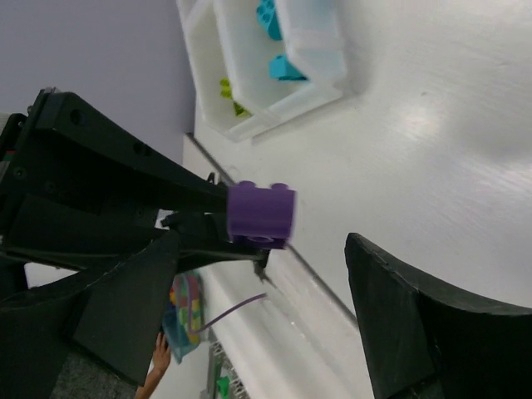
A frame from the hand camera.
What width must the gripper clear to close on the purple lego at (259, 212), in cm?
Around 3.0cm.
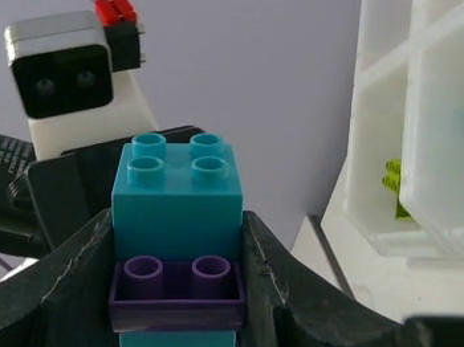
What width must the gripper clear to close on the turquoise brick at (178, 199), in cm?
Around 3.0cm.
